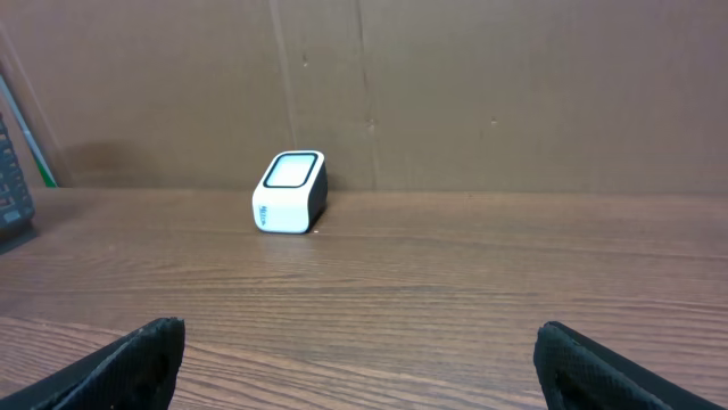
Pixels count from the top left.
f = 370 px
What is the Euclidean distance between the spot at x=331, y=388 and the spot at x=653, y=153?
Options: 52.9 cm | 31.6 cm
52.9 cm
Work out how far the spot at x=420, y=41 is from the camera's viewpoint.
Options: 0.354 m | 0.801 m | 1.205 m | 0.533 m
0.533 m
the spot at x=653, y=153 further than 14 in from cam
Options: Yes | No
Yes
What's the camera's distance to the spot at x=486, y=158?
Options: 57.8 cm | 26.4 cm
57.8 cm
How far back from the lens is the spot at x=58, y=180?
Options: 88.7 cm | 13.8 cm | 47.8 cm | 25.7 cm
88.7 cm
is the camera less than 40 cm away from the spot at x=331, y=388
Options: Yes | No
Yes
